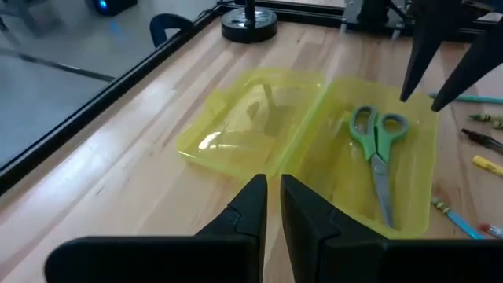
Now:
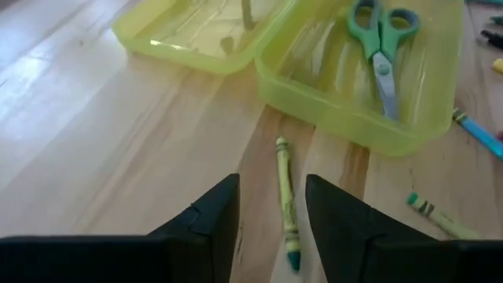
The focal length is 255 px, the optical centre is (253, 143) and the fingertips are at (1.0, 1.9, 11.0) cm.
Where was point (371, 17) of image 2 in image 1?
[368, 123]
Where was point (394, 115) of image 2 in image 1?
[390, 212]
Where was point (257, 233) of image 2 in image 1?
out of view
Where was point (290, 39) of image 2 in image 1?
[306, 146]
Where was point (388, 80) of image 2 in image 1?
[384, 179]
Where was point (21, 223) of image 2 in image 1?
out of view
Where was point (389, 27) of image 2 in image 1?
[382, 131]
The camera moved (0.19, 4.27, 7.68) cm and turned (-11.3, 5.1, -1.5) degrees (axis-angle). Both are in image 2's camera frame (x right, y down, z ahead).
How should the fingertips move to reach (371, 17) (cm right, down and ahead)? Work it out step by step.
Same point in image 1: (368, 123)
Lens distortion: small
With the camera's turn undone = (368, 123) rotated by (11.3, -5.1, 1.5) degrees = (346, 75)
Disparity in y = 75 - 17 = 58 px
Pixels from centre = 75 - 143 = -68 px
Depth = (focal length · move down - pixels from centre · move ahead) / disparity = (255 · 4.27 - (-68) · 7.68) / 58 = (1088.85 - (-522.24)) / 58 = 1611.09 / 58 = 27.8 cm
Right of the camera ≈ 13.0 cm
Down from the camera ≈ -13.9 cm
From the fingertips = (right, down, depth) - fingertips = (13.0, -13.9, 27.8) - (1.0, 1.9, 11.0) = (12.0, -15.8, 16.8) cm
Between the fingers? no
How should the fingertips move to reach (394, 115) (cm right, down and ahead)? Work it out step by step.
Same point in image 1: (390, 212)
Lens distortion: small
With the camera's turn undone = (390, 212) rotated by (11.3, -5.1, 1.5) degrees = (357, 161)
Disparity in y = 161 - 115 = 46 px
Pixels from centre = 161 - 143 = 18 px
Depth = (focal length · move down - pixels from centre · move ahead) / disparity = (255 · 4.27 - 18 · 7.68) / 46 = (1088.85 - 138.24) / 46 = 950.61 / 46 = 20.7 cm
Right of the camera ≈ 11.6 cm
Down from the camera ≈ -2.3 cm
From the fingertips = (right, down, depth) - fingertips = (11.6, -2.3, 20.7) - (1.0, 1.9, 11.0) = (10.6, -4.2, 9.7) cm
Between the fingers? no
